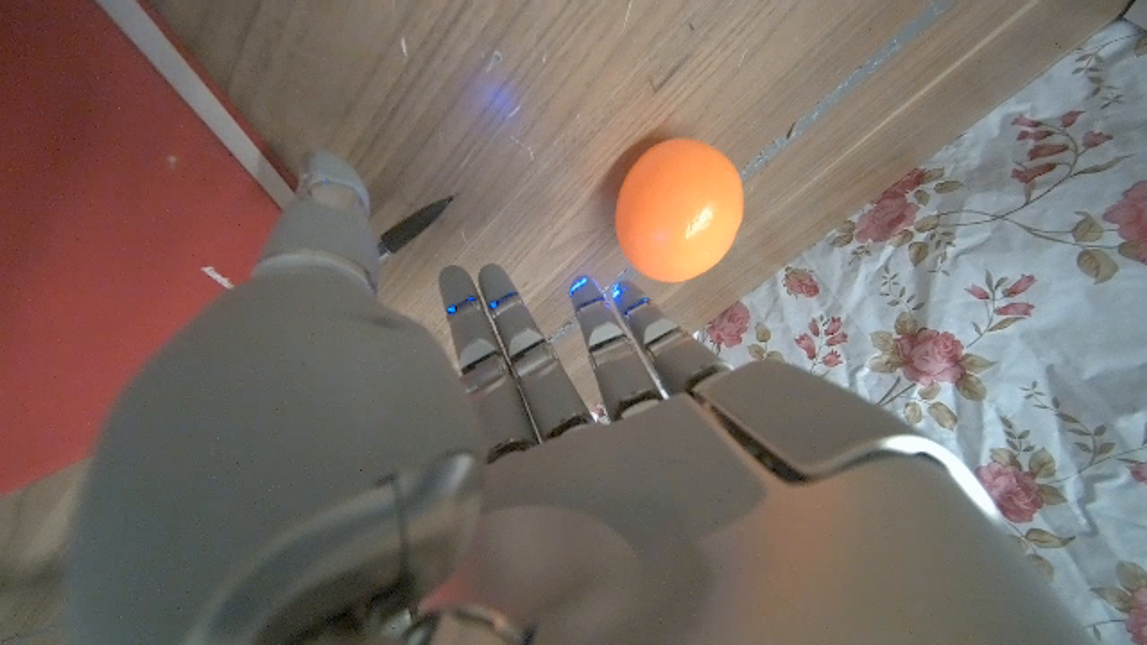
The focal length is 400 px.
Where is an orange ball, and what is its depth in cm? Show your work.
Location: (680, 212)
Opposite edges: (617, 210), (742, 210)
Size in pixels = 742 - 617 = 125 px
True size ≈ 6.9 cm
Distance from the camera = focal length × true size / size in pixels = 400 × 6.9 / 125 = 22.1 cm
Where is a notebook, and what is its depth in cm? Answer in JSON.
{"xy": [110, 233], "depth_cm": 11.8}
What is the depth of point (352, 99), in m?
0.15
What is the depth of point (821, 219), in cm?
46.1
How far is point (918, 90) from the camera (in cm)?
33.9
